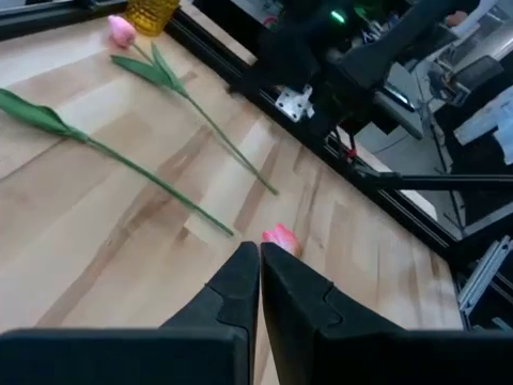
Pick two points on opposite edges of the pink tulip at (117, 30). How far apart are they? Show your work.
True size ≈ 3.7 cm
Edges: (109, 23), (132, 41)
Size in the image = √((132 − 109)² + (41 − 23)²) = 29 px
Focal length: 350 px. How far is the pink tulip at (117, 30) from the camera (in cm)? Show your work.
Depth = focal length × true size ÷ size in the image = 350 × 3.7 ÷ 29 = 44.7 cm
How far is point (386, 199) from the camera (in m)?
0.620
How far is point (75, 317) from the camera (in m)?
0.245
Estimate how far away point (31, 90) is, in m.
0.346
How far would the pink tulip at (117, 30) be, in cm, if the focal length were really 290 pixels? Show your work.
Depth = focal length × true size ÷ size in the image = 290 × 3.7 ÷ 29 = 37.0 cm
